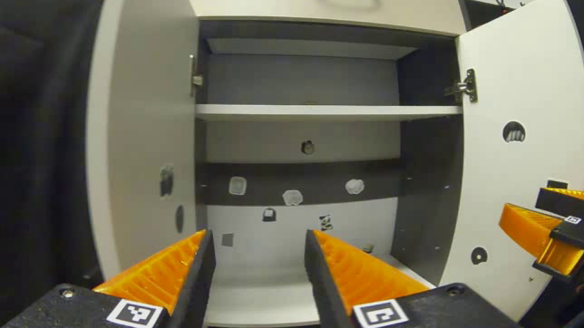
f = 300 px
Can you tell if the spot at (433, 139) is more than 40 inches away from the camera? No.
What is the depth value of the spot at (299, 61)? Roughly 25.7 inches.
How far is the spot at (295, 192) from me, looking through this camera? Roughly 27.9 inches.
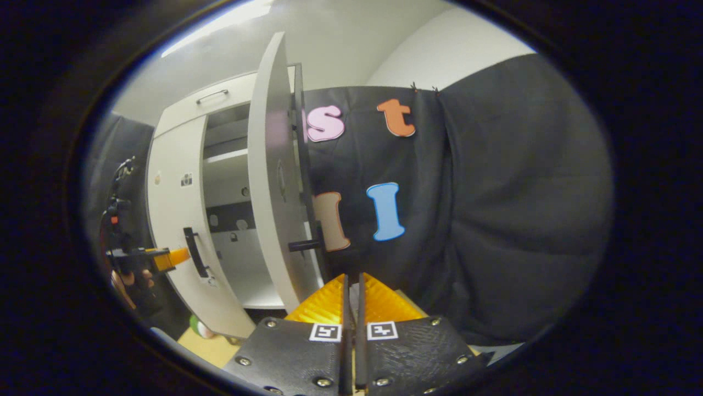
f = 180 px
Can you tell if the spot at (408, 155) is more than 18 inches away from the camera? Yes.
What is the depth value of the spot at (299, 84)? Roughly 13.0 inches.
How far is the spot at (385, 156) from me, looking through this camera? Roughly 31.3 inches.
